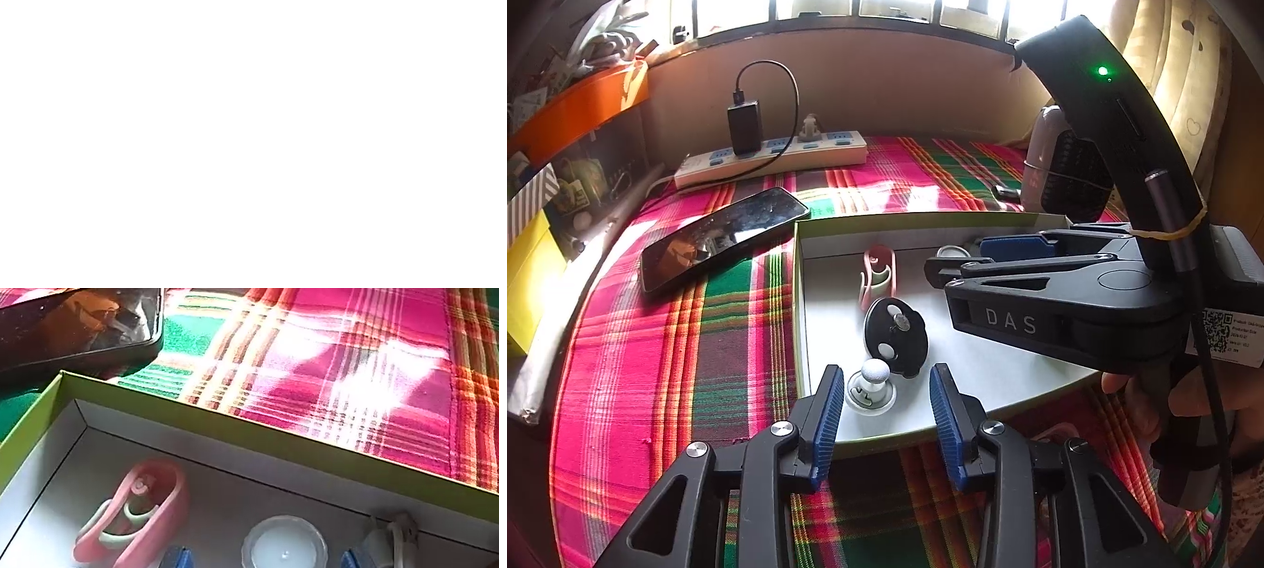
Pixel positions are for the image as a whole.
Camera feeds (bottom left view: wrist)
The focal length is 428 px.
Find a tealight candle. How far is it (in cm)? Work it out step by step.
Position in the image: (284, 558)
Endpoints: (241, 560), (327, 560)
Size in pixels = 327 - 241 = 86 px
Physical size ~ 2.7 cm
Distance = focal length * physical size / size in pixels = 428 * 2.7 / 86 = 13.4 cm
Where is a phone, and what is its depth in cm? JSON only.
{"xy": [52, 337], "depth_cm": 21.4}
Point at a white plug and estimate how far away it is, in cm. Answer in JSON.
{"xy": [395, 548], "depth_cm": 13.5}
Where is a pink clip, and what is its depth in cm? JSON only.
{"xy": [135, 520], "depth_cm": 14.2}
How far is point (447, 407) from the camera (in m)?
0.19
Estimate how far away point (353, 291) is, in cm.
25.3
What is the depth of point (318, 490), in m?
0.15
